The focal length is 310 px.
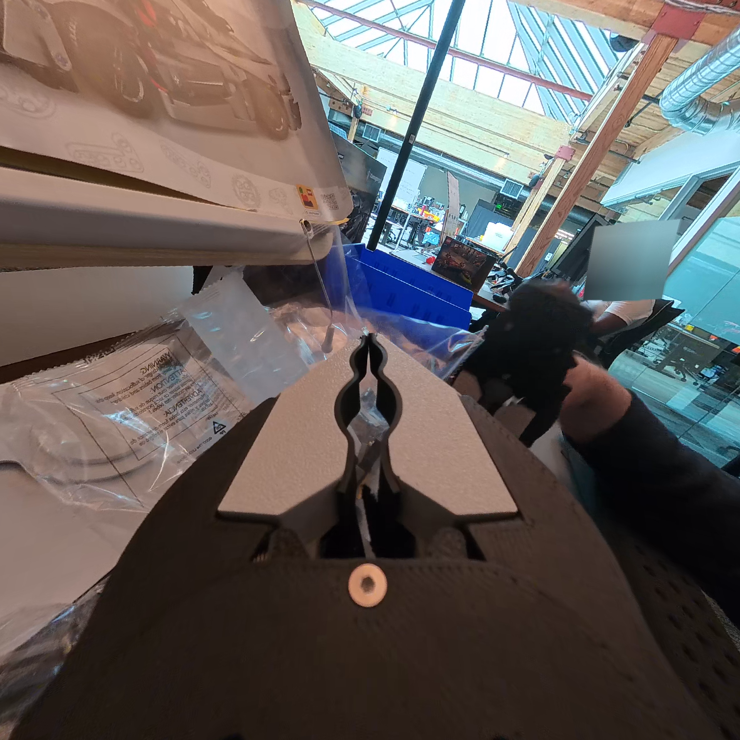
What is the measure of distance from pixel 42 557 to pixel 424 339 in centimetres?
37.2

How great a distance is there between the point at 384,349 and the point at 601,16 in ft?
15.461

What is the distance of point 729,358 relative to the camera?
3.558 metres

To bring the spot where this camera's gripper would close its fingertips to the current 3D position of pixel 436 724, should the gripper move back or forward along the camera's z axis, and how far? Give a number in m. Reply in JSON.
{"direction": "back", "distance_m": 0.115}

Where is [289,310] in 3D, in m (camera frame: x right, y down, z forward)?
(-0.098, -0.073, 0.376)

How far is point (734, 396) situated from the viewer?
11.559 feet

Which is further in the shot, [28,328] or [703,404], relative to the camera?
[703,404]

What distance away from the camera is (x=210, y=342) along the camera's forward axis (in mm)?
244

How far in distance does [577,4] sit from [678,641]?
4687 mm

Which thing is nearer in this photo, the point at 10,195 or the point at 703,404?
the point at 10,195

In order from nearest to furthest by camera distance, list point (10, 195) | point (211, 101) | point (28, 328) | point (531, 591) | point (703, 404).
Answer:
point (531, 591) → point (10, 195) → point (211, 101) → point (28, 328) → point (703, 404)

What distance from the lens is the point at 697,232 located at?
10.205ft

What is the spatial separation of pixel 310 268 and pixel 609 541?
16.86 inches

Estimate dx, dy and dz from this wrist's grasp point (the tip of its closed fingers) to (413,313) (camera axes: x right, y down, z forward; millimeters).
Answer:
(78, -85, 399)

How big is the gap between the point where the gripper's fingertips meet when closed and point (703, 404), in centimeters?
526.7

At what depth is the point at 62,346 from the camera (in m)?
0.281

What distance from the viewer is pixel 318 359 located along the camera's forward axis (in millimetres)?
329

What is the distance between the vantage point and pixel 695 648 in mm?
229

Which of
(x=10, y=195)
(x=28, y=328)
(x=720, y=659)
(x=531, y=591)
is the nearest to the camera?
(x=531, y=591)

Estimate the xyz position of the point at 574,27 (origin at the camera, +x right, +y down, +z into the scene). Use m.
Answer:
(2.517, -4.228, 3.829)

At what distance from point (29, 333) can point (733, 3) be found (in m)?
4.896

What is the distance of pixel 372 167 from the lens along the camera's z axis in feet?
1.993

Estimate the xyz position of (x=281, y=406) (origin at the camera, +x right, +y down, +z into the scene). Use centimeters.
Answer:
(-2.6, 1.1, 9.1)

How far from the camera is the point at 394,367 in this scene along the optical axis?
4.30 inches

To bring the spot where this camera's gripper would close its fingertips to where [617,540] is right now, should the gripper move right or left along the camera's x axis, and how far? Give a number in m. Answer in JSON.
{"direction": "right", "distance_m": 0.240}

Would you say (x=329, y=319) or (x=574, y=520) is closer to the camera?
(x=574, y=520)

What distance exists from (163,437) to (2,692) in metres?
0.139
